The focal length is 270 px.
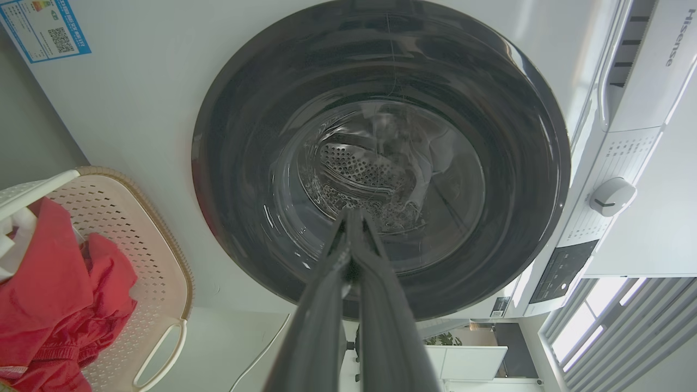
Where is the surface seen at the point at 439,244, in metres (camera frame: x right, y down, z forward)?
(0.143, 0.059, 0.421)

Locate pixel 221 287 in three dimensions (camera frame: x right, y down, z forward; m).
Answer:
(-0.253, 0.159, 0.523)

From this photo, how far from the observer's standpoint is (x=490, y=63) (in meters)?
0.256

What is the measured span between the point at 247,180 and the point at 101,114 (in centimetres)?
22.3

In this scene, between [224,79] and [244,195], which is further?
[244,195]

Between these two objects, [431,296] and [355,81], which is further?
[431,296]

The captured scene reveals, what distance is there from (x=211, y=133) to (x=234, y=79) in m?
0.072

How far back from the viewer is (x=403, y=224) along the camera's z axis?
43.9 centimetres

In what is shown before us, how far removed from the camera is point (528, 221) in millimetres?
333

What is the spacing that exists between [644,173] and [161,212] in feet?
2.403

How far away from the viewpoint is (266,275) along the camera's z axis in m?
0.440

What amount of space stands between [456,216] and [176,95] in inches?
15.93

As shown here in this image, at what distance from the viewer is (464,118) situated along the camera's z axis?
0.292m

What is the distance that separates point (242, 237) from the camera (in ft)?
1.303

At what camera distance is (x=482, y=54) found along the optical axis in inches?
9.98

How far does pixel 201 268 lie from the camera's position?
1.636ft

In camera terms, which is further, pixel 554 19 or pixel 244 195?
pixel 244 195

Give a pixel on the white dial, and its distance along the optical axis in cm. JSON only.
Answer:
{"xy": [612, 196], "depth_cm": 35.4}
